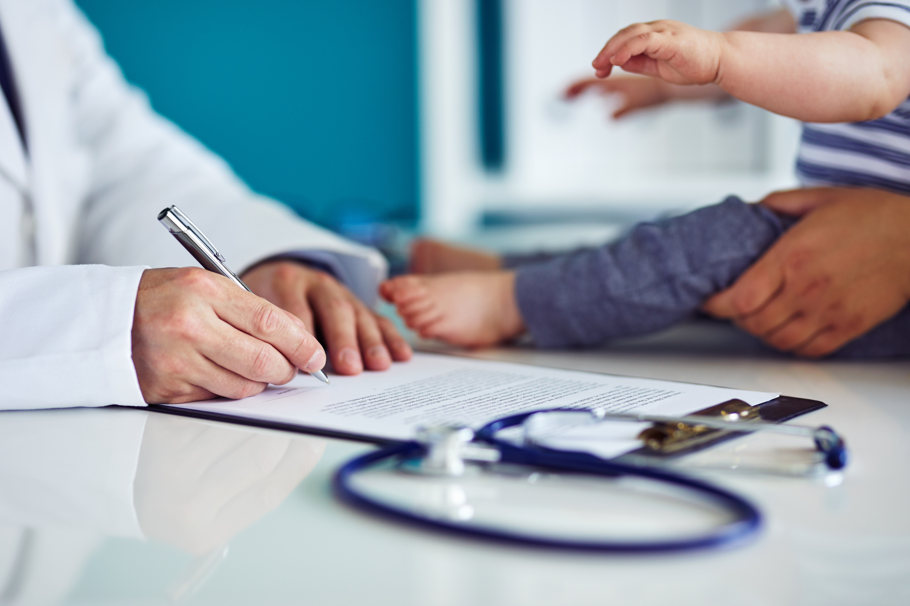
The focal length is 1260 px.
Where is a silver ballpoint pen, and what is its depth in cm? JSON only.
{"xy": [204, 252], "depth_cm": 71.4}
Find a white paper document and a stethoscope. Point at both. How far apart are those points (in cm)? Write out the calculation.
White paper document: pixel (466, 398), depth ≈ 70.2 cm
Stethoscope: pixel (538, 456), depth ≈ 55.6 cm
Gap in the image plane ≈ 3.4 cm
Depth gap = 70.2 - 55.6 = 14.6 cm
Distance = √(gap in the image plane² + depth gap²) = √(3.4² + 14.6²) = 15.0 cm
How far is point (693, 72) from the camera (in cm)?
75.7
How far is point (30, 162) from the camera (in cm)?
98.2
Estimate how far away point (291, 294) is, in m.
0.868
